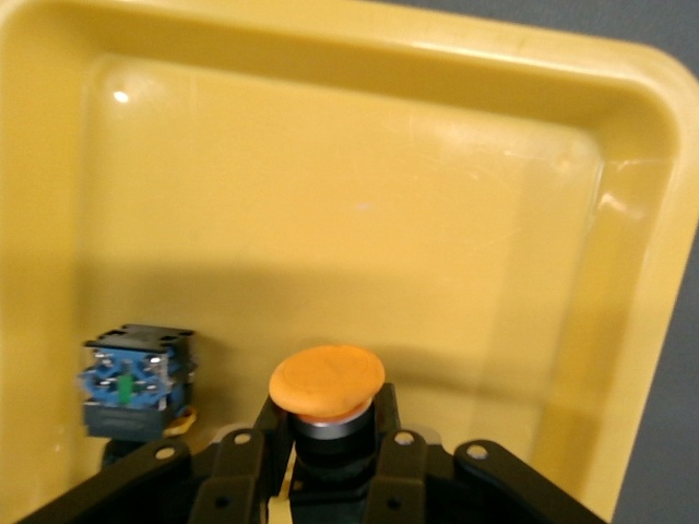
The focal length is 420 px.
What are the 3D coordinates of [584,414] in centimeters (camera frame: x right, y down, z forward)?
(9.4, 6.1, 17.0)

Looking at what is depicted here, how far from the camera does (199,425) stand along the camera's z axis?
19.9 cm

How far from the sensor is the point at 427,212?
0.585ft

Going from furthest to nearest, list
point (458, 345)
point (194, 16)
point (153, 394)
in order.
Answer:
point (458, 345) > point (153, 394) > point (194, 16)

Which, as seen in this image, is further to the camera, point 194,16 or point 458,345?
point 458,345

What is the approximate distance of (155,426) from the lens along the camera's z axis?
16.7 centimetres

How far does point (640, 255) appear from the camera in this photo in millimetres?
153

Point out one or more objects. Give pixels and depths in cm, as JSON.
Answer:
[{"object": "yellow button", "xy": [328, 384], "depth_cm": 13.9}]

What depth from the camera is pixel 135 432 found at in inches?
6.56

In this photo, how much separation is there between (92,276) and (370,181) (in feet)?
0.43

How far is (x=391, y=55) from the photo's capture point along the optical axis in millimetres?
148

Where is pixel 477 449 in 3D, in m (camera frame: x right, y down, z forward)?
(0.032, 0.048, 0.108)

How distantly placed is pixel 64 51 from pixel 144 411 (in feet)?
0.47

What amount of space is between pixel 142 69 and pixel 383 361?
6.34 inches

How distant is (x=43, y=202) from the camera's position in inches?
6.65

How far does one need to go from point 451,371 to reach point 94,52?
20.0 cm

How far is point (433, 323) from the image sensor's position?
186 mm
